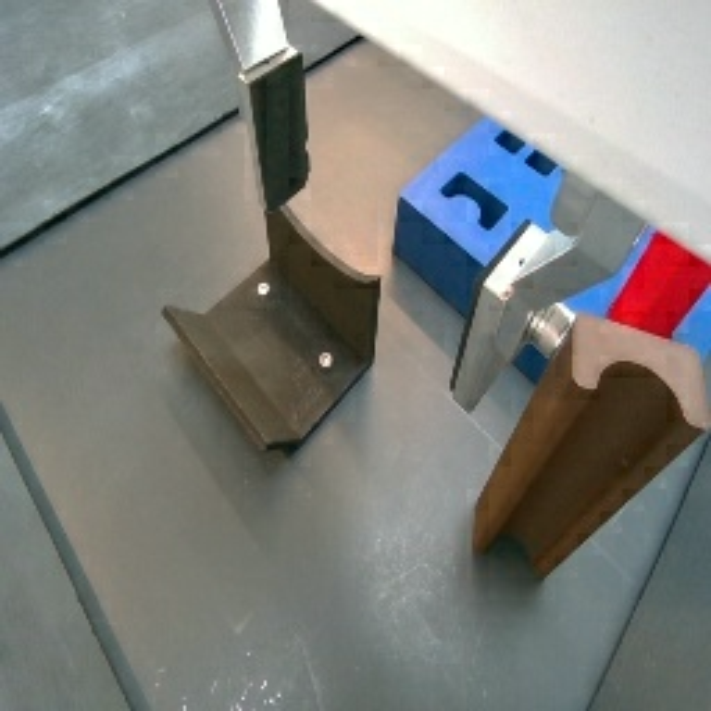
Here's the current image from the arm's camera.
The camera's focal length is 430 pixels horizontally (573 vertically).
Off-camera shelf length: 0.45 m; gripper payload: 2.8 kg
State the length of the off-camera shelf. The off-camera shelf is 0.45 m long.
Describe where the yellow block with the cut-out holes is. The block with cut-out holes is blue, at the upper right.
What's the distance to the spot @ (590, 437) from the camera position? About 0.196 meters.
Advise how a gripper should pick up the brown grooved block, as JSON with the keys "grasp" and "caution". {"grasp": "close the fingers on two opposite outer sides of the block", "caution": "approach slowly so the upright block is not knocked over"}
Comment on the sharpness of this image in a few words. Somewhat soft, with little fine detail.
